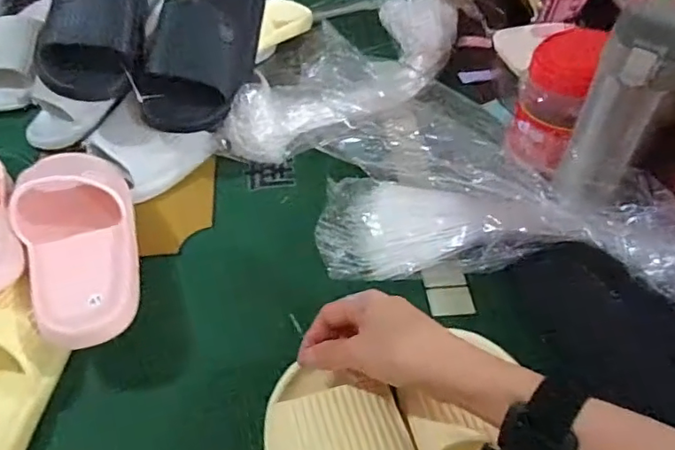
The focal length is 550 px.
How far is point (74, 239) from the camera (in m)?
0.476
